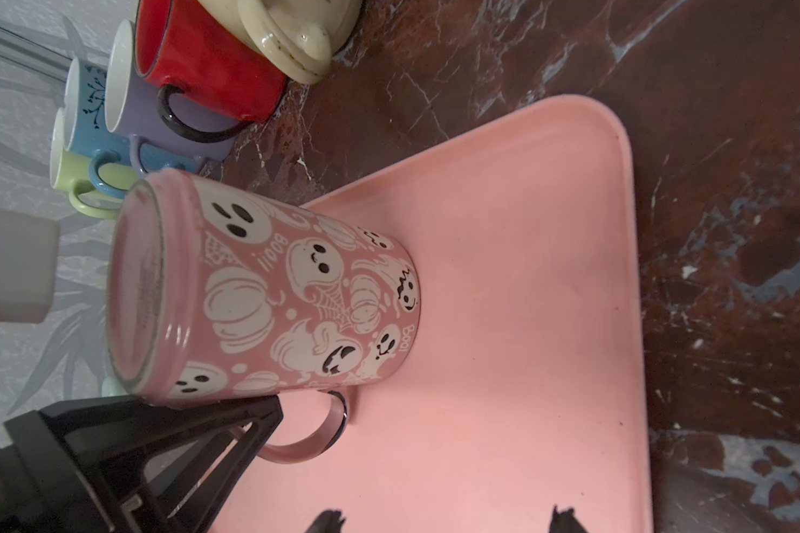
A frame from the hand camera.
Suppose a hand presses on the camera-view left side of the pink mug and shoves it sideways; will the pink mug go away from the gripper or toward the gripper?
toward the gripper

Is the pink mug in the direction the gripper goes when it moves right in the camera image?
no

